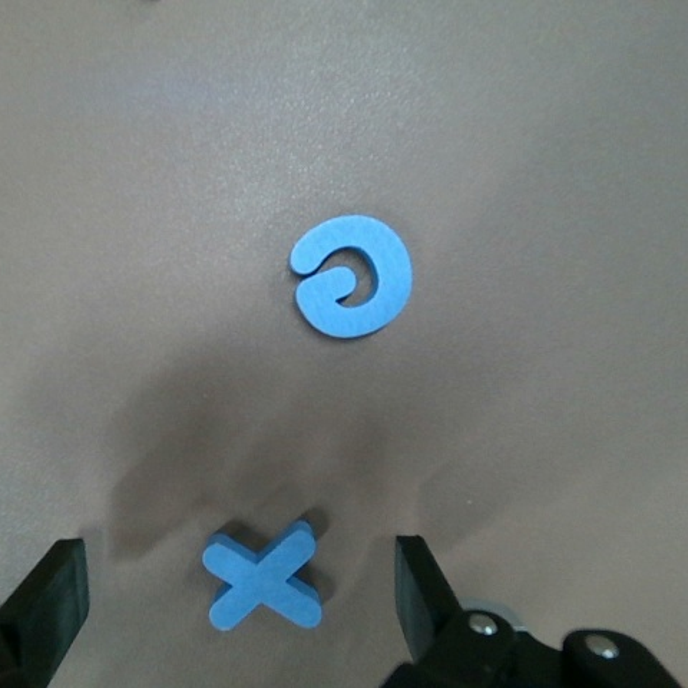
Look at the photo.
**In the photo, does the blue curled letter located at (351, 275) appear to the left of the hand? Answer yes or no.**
no

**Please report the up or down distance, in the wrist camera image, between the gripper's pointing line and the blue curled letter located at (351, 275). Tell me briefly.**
Shift 80mm up to line up.

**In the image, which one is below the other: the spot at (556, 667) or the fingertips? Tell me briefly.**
The spot at (556, 667) appears below the fingertips in the image.

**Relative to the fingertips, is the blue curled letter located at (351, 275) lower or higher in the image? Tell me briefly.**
The blue curled letter located at (351, 275) is higher in the image.

